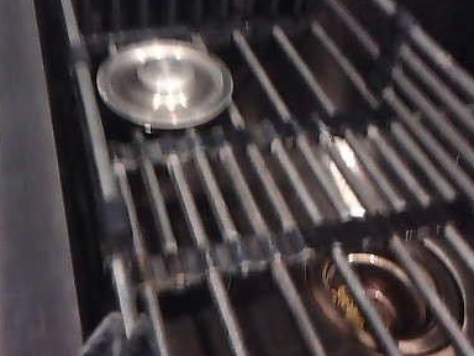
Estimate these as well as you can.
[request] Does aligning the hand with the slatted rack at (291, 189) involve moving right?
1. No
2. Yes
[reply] 2
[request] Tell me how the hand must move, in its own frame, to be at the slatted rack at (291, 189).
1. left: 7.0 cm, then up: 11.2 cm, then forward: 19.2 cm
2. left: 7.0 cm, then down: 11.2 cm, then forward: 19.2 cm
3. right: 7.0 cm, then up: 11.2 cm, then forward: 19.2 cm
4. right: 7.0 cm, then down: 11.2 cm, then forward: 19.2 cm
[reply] 4
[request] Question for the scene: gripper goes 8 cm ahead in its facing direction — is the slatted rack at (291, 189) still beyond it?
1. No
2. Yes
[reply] 2
